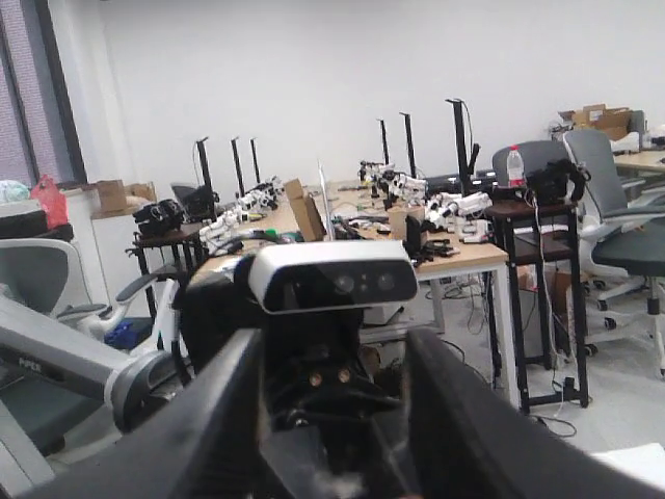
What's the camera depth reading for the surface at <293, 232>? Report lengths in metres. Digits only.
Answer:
2.54
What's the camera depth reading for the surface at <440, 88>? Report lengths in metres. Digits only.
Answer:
4.42
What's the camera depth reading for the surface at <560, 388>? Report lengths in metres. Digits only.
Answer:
2.20
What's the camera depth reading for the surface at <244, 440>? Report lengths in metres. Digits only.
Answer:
0.10
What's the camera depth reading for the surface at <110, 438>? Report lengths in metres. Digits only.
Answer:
2.19
